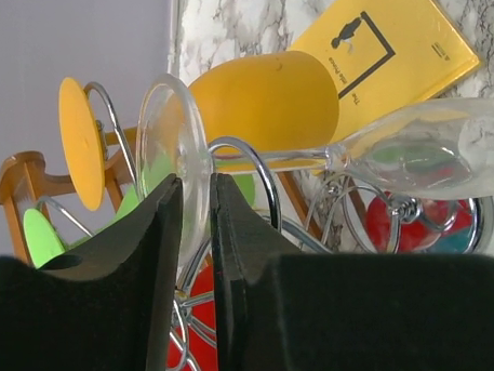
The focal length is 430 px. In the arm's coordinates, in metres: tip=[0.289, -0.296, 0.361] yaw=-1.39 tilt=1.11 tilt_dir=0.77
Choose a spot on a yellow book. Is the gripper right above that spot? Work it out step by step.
Yellow book: at (391, 51)
Spot straight below the gripper: (489, 140)
Offset right in the image: about -0.084 m
Offset up in the image: about 0.087 m
Image right, in the arm's axes = (cos(yaw), sin(yaw)) = (cos(-1.39), sin(-1.39)) = (0.180, -0.984)
Image up, in the arm's axes = (-sin(yaw), cos(yaw)) = (0.984, 0.180)
Move = offset right * image right + offset up * image up = -0.084 * (0.180, -0.984) + 0.087 * (0.984, 0.180) = (0.070, 0.098) m
Goal = tip + move = (0.289, -0.296) + (0.070, 0.098) = (0.359, -0.198) m
Distance to move = sqrt(0.070^2 + 0.098^2) = 0.120 m
Lined up (within 0.02 m)? 0.120 >= 0.02, so no
